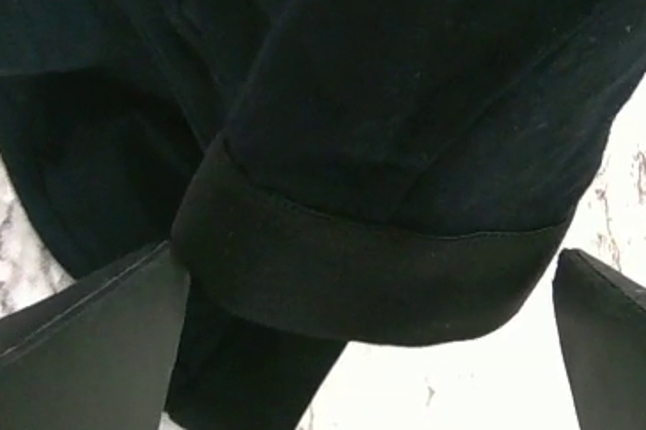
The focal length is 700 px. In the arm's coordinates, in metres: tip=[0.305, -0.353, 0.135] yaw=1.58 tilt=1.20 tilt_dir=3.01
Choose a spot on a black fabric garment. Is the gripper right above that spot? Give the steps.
Black fabric garment: pixel (360, 7)
Spot straight below the gripper: (357, 267)
Offset right in the image ≈ -0.018 m
Offset up in the image ≈ 0.026 m
Image right, in the arm's axes = (cos(yaw), sin(yaw)) = (cos(1.58), sin(1.58)) = (-0.009, 1.000)
Image up, in the arm's axes = (-sin(yaw), cos(yaw)) = (-1.000, -0.009)
Move = offset right · image right + offset up · image up = -0.018 · (-0.009, 1.000) + 0.026 · (-1.000, -0.009) = (-0.026, -0.018) m
Target = tip + move = (0.305, -0.353) + (-0.026, -0.018) = (0.279, -0.371) m
Length of the move = √((-0.026)² + (-0.018)²) = 0.032 m
Lined up (within 0.02 m)? 0.032 ≥ 0.02, so no
